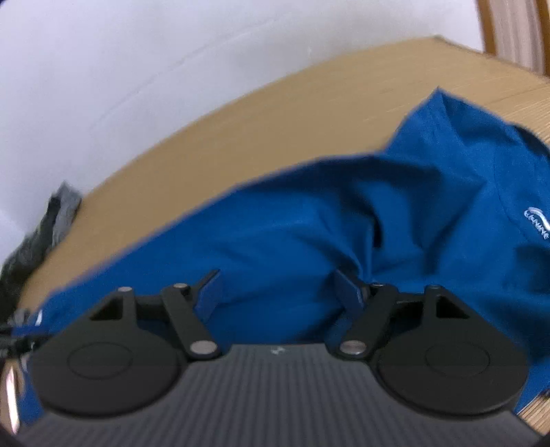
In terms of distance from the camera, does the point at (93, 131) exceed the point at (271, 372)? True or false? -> true
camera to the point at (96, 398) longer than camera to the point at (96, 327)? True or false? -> false
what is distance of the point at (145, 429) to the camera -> 33 millimeters
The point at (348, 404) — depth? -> 43 millimeters
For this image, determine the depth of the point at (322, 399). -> 46 millimeters
